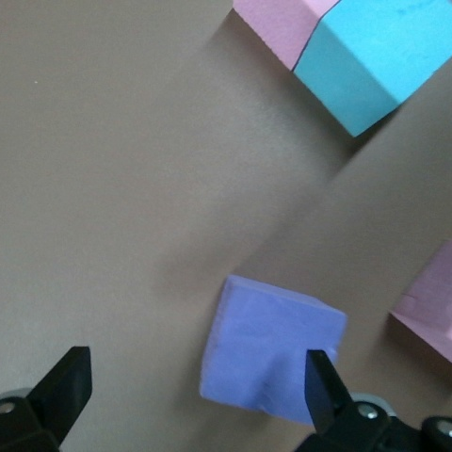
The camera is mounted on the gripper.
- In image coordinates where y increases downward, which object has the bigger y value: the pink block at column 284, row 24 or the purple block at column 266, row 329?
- The purple block
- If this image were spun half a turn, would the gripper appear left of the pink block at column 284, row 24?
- No
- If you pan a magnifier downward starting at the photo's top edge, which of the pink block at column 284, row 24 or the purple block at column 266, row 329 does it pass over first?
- The pink block
